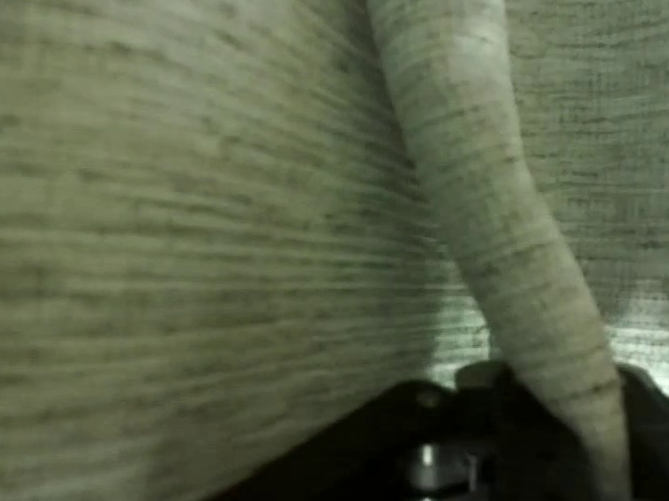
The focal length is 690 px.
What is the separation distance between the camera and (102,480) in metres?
0.087

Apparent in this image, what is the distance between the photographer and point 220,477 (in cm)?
10.2

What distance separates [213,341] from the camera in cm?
10.1

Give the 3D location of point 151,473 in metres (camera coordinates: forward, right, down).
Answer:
(0.093, -0.024, 0.029)

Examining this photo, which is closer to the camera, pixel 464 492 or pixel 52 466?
pixel 52 466

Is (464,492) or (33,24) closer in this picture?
(33,24)

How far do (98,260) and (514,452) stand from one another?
61 mm

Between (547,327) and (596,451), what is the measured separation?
0.068 ft

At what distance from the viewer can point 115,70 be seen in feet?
0.284

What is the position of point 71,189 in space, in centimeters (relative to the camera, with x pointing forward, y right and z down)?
(8.4, -3.0, -0.7)

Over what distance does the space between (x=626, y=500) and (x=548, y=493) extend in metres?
0.023

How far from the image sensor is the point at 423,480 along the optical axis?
0.395 feet

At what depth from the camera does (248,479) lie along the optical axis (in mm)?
101

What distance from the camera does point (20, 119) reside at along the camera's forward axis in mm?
81

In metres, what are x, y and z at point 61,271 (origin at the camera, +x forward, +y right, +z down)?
(0.083, -0.032, 0.003)

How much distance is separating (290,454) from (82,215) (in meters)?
0.047

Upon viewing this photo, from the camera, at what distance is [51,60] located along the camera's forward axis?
82 millimetres

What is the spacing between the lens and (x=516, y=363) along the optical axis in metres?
0.111

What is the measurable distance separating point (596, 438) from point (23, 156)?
0.089 metres
